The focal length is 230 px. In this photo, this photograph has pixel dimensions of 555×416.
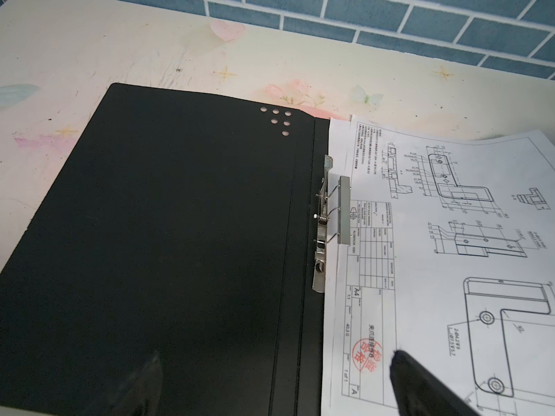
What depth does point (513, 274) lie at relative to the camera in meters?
0.233

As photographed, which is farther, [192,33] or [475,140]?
[192,33]

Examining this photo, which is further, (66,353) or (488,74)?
(488,74)

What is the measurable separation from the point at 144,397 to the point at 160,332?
0.386 ft

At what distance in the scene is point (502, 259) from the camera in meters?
0.239

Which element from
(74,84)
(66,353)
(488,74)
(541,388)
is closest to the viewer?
(66,353)

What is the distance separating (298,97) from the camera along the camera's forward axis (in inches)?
12.56

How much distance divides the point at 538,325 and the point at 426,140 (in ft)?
0.689

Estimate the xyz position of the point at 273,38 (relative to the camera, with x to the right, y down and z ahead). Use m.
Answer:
(-0.007, -0.240, 0.373)

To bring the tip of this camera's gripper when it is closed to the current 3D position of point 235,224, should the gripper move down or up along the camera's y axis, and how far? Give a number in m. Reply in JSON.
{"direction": "up", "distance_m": 0.042}

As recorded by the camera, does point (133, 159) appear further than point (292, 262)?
Yes

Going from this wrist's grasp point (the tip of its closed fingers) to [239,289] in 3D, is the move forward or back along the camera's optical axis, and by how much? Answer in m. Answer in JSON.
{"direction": "forward", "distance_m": 0.106}

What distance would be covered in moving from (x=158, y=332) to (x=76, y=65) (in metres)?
0.335

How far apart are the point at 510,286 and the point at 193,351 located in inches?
11.82

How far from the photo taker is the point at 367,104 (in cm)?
32.7

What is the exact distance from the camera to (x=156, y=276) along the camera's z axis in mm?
193

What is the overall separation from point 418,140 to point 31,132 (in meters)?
0.446

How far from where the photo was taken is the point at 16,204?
0.705 feet

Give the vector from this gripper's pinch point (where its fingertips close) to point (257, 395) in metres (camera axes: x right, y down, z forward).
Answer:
(-0.013, 0.073, 0.075)

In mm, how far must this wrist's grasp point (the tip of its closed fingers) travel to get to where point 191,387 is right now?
115

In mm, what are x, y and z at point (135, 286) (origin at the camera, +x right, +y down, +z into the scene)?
(-117, 61, 187)

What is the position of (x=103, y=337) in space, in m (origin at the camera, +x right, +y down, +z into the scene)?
(-0.133, 0.092, 0.169)

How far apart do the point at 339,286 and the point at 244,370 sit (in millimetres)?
102

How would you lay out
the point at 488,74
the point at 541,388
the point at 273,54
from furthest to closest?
the point at 488,74, the point at 273,54, the point at 541,388

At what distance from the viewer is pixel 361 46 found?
387mm

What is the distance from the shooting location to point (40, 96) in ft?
0.910

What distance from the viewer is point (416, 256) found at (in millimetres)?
229
